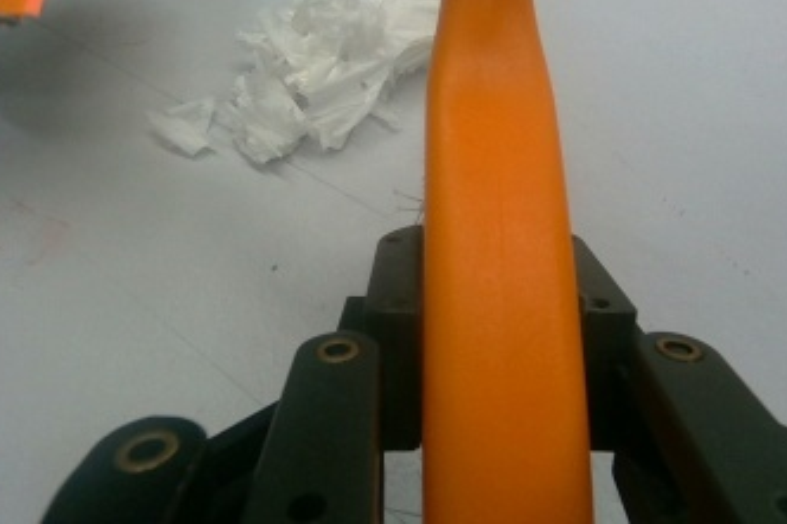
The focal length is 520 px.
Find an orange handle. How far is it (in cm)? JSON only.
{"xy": [506, 416], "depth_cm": 6.8}
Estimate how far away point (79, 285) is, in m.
0.22
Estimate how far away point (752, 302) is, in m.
0.20
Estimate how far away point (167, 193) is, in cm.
25.0
